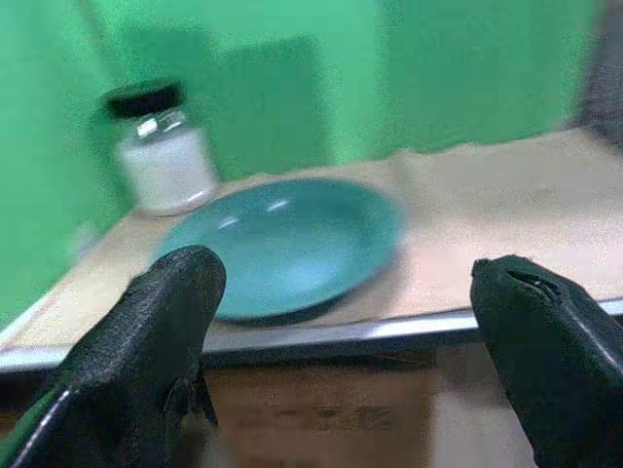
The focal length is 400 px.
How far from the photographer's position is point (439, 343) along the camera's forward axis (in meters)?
0.28

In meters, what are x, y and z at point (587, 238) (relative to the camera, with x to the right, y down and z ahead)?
(0.235, 0.004, 0.341)

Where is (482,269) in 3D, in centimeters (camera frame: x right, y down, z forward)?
(4.0, 0.9, 9.5)

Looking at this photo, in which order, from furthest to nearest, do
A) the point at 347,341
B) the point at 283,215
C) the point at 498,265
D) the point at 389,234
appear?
the point at 283,215 > the point at 389,234 > the point at 347,341 > the point at 498,265

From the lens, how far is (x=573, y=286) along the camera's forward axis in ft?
0.24

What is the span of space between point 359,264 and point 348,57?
292 mm

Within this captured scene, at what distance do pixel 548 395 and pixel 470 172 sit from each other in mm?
450

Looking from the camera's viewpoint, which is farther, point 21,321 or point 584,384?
point 21,321

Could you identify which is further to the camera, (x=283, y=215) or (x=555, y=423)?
(x=283, y=215)

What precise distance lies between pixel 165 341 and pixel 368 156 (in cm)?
51.6

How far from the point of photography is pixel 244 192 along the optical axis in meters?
0.46

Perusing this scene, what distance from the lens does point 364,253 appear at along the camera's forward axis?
35.2cm

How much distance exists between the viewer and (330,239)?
38.9 centimetres

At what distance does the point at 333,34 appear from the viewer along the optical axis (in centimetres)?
48.5

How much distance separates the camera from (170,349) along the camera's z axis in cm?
7.1

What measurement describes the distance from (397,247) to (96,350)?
327 millimetres

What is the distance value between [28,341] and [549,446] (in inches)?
15.93

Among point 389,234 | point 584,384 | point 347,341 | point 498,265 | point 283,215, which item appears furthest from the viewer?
point 283,215

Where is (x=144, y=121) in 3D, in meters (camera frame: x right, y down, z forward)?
(-0.193, -0.128, 0.453)

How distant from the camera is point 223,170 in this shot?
1.898 feet

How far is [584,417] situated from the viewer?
0.06 meters

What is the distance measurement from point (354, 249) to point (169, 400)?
30.1 centimetres

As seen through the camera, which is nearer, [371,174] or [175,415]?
[175,415]
